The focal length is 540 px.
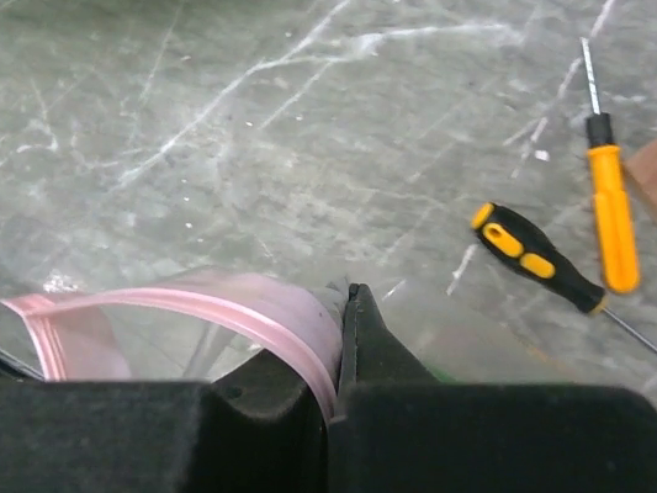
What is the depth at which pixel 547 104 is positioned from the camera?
29.9 cm

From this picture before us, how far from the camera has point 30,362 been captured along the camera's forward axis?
1.066 ft

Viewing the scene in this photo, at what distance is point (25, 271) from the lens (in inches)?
12.80

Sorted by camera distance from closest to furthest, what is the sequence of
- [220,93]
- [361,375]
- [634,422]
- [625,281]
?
1. [634,422]
2. [361,375]
3. [625,281]
4. [220,93]

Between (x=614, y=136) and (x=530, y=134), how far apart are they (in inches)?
1.93

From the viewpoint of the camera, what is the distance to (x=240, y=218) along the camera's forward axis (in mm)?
314

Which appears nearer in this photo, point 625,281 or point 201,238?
point 625,281

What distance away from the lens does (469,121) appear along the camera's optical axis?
303mm

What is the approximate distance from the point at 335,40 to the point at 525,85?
0.375 ft

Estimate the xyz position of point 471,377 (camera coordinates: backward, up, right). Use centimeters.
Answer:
(-30.2, -7.5, 8.2)

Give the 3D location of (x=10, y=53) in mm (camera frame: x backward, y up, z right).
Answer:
(-327, 115, -189)

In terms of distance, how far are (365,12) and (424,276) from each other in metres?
0.159

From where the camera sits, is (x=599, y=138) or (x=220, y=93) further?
(x=220, y=93)

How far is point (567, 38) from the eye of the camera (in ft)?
0.979

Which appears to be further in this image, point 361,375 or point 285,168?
point 285,168

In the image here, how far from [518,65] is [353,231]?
0.448 feet

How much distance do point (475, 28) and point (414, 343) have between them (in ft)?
0.612

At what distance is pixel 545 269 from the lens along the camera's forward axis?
10.97 inches

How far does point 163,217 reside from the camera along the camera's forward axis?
0.318 metres

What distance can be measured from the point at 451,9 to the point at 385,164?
0.329 ft

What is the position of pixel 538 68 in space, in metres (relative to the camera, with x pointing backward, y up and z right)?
(-0.300, 0.104, 0.123)

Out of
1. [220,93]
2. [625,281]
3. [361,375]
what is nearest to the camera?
[361,375]

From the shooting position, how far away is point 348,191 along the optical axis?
309mm
